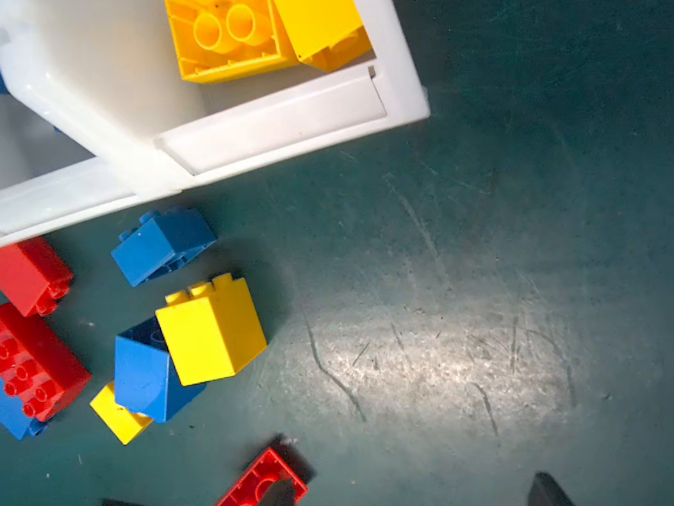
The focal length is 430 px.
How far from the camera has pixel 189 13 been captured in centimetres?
19.7

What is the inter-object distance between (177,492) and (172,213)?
6.93 inches

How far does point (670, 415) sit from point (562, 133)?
13.2 cm

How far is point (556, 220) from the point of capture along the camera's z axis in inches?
7.10

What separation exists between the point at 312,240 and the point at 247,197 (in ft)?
0.132

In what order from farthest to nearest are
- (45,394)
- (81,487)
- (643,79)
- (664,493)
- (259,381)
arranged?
1. (81,487)
2. (45,394)
3. (259,381)
4. (664,493)
5. (643,79)

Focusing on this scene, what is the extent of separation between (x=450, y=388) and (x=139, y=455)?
0.210m

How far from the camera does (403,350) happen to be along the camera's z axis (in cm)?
21.8

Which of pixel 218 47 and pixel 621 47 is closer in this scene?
pixel 621 47

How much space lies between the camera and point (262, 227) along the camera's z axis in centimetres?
23.3

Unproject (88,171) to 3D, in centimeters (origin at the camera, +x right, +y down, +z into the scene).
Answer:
(-10.5, -3.3, 20.6)

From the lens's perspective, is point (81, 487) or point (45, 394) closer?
point (45, 394)

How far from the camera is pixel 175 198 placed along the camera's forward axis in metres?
0.248

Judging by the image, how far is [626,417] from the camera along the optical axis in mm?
184

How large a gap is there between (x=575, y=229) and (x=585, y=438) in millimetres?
97

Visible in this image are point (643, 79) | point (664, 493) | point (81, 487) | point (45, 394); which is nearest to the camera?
point (643, 79)

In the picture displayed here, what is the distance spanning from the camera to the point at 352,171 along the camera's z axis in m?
0.210

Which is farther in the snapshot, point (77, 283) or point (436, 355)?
point (77, 283)

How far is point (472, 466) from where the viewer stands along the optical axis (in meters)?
0.217

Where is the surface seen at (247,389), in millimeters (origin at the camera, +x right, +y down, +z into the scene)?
(-49, 74, 257)

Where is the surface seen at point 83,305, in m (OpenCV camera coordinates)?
(-0.150, 0.030, 0.287)

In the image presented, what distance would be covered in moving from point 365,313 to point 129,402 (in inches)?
5.37

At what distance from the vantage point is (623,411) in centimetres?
18.4
